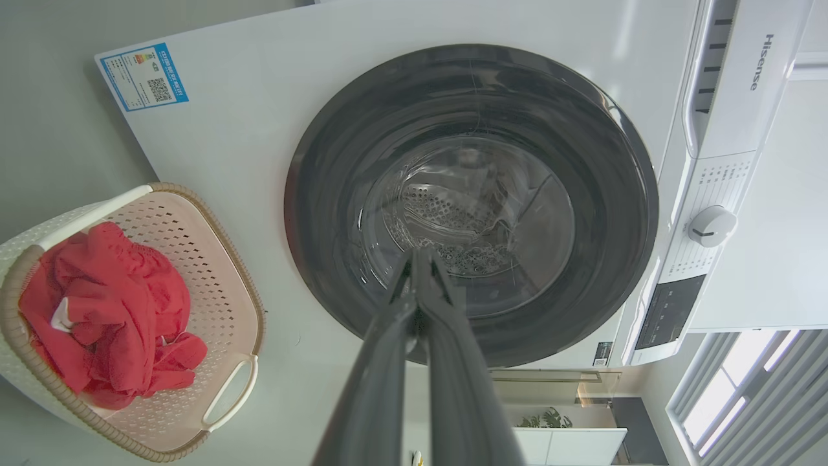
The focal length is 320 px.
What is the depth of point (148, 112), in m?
0.41
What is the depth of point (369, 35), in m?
0.34
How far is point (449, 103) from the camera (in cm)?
34.8
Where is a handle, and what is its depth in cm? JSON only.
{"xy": [208, 426], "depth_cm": 39.9}
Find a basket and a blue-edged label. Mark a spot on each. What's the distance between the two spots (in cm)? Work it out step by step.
Basket: at (159, 428), depth ≈ 38.1 cm
Blue-edged label: at (142, 73), depth ≈ 38.3 cm
Gap across the image ≈ 45.3 cm
Depth gap = 38.3 - 38.1 = 0.2 cm
Total distance = sqrt(gap across the image^2 + depth gap^2) = sqrt(45.3^2 + 0.2^2) = 45.3 cm
